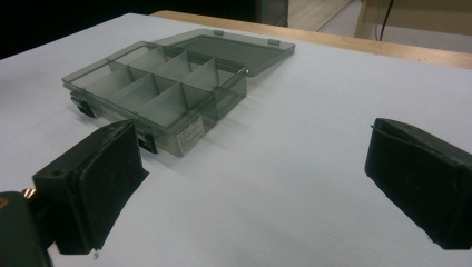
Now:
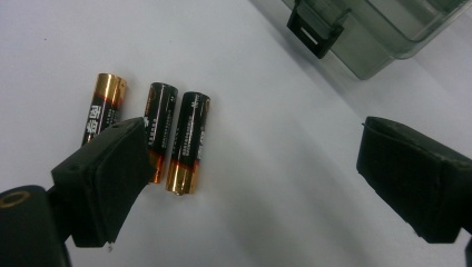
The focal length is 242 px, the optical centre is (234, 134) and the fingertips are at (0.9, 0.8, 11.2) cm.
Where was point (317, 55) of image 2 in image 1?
[151, 151]
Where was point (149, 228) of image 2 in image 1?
out of view
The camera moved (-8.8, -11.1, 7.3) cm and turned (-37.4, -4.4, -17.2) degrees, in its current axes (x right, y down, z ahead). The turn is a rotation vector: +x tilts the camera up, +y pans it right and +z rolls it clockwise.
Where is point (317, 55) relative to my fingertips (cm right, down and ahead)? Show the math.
Same point in image 1: (151, 151)
Lens distortion: small
Without the rotation = (151, 151) rotated by (37.4, 4.4, 17.2) degrees = (181, -52)
Parallax in x = 181 - 317 = -136 px
Pixels from centre = 181 - 234 = -53 px
Depth = (focal length * move right - pixels from centre * move ahead) / parallax = (242 * (-8.8) - (-53) * 7.3) / (-136) = (-2129.6 - (-386.9)) / (-136) = -1742.7 / (-136) = 12.8 cm
Right of the camera = (x - centre x) * depth / focal length = (317 - 234) * 12.8 / 242 = 4.4 cm
Down from the camera = (y - centre y) * depth / focal length = (55 - 134) * 12.8 / 242 = -4.2 cm
From the fingertips = (right, down, depth) - fingertips = (4.4, -4.2, 12.8) - (0.9, 0.8, 11.2) = (3.5, -5.0, 1.6) cm
Between the fingers? no
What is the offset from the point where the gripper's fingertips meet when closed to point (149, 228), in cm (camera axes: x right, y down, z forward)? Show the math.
Same point in image 1: out of view, so can't triangulate
Depth by eye: about 12.0 cm
Right of the camera = (x - centre x) * depth / focal length = (149 - 234) * 12.0 / 242 = -4.2 cm
Down from the camera = (y - centre y) * depth / focal length = (228 - 134) * 12.0 / 242 = 4.7 cm
From the fingertips = (right, down, depth) - fingertips = (-4.2, 4.7, 12.0) - (0.9, 0.8, 11.2) = (-5.1, 3.9, 0.8) cm
Between the fingers? no
